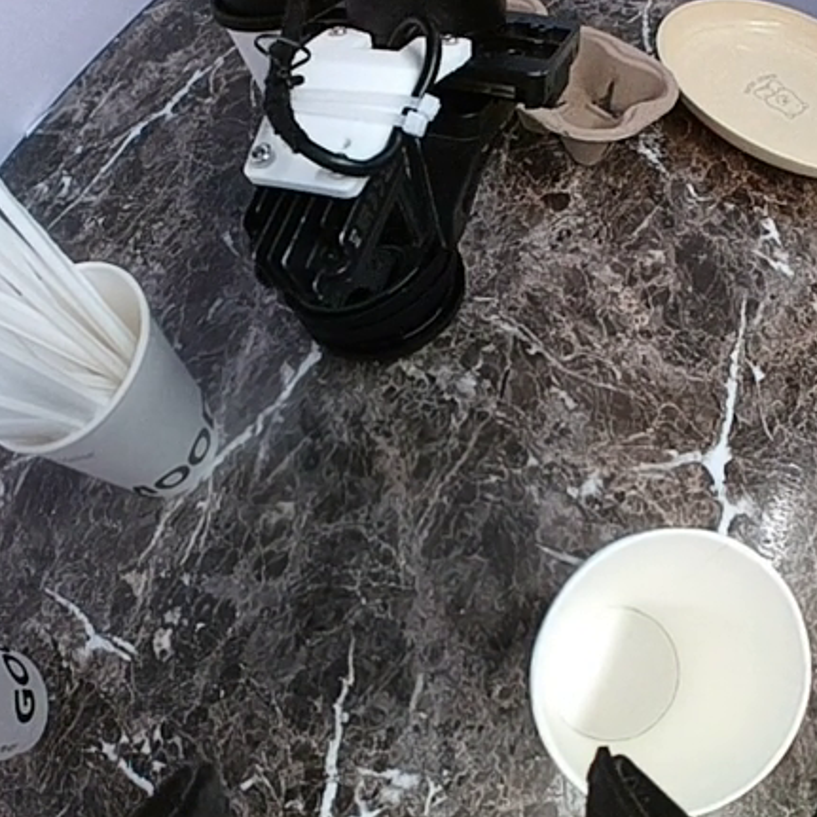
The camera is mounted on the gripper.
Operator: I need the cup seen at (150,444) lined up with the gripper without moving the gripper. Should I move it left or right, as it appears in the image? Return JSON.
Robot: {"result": "right"}
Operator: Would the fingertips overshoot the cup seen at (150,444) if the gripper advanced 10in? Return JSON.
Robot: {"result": true}
